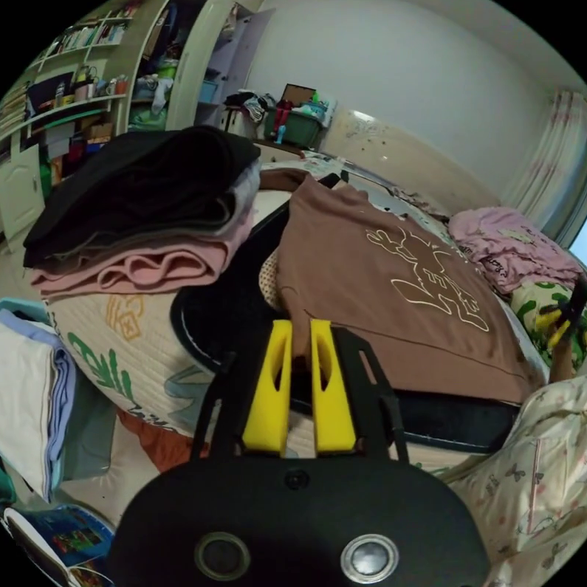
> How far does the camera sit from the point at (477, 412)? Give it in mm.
Looks like 167 mm.
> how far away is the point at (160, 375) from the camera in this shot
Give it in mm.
I'd say 161 mm.
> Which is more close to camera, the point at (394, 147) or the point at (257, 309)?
The point at (257, 309) is the nearer one.
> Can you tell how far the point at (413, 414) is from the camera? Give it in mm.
It's about 154 mm away.
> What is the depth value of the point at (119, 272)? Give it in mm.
The point at (119, 272) sits about 162 mm away.
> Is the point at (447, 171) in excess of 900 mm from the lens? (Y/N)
Y.
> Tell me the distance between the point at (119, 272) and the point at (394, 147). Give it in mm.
Close to 2417 mm.
